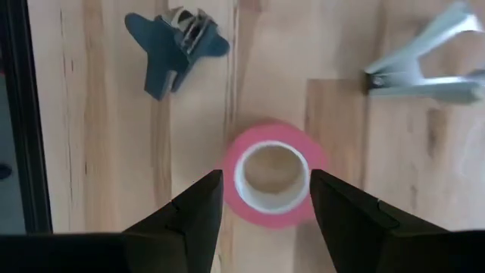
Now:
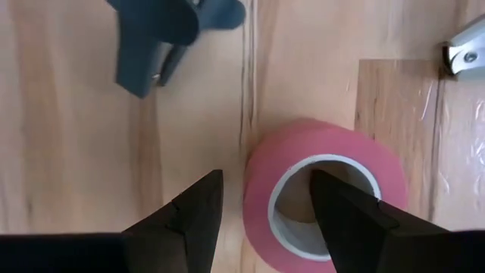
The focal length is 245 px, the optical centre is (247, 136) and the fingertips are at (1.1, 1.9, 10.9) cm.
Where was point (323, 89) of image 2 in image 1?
[282, 99]
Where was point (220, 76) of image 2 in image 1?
[211, 87]
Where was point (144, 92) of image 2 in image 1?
[161, 97]
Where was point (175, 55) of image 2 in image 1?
[181, 75]
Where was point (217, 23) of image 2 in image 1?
[209, 52]
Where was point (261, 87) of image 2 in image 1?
[239, 95]
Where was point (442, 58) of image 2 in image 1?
[366, 79]
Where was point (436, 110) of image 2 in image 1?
[363, 115]
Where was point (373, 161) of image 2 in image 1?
[304, 148]
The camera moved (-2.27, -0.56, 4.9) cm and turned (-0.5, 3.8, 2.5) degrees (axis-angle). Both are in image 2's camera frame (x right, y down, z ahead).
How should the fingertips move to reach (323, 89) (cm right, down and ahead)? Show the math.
Match in image 1: (282, 99)
Lens distortion: small
Without the rotation = (282, 99) rotated by (0.5, -3.8, -2.5) degrees = (264, 96)
Disparity in x = 264 - 323 = -59 px
Pixels from centre = 264 - 247 = 17 px
Depth = (focal length * move right - pixels from centre * move ahead) / disparity = (245 * (-2.27) - 17 * 4.9) / (-59) = (-556.15 - 83.3) / (-59) = -639.45 / (-59) = 10.8 cm
Right of the camera = (x - centre x) * depth / focal length = (323 - 247) * 10.8 / 245 = 3.4 cm
Down from the camera = (y - centre y) * depth / focal length = (89 - 136) * 10.8 / 245 = -2.1 cm
From the fingertips = (right, down, depth) - fingertips = (3.4, -2.1, 10.8) - (1.1, 1.9, 10.9) = (2.3, -4.0, -0.1) cm
Between the fingers? no
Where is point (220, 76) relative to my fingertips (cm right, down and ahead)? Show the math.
Match in image 1: (211, 87)
Lens distortion: small
Without the rotation = (211, 87) rotated by (0.5, -3.8, -2.5) degrees = (192, 86)
Disparity in x = 192 - 220 = -28 px
Pixels from centre = 192 - 247 = -55 px
Depth = (focal length * move right - pixels from centre * move ahead) / disparity = (245 * (-2.27) - (-55) * 4.9) / (-28) = (-556.15 - (-269.5)) / (-28) = -286.65 / (-28) = 10.2 cm
Right of the camera = (x - centre x) * depth / focal length = (220 - 247) * 10.2 / 245 = -1.1 cm
Down from the camera = (y - centre y) * depth / focal length = (76 - 136) * 10.2 / 245 = -2.5 cm
From the fingertips = (right, down, depth) - fingertips = (-1.1, -2.5, 10.2) - (1.1, 1.9, 10.9) = (-2.2, -4.4, -0.7) cm
Between the fingers? no
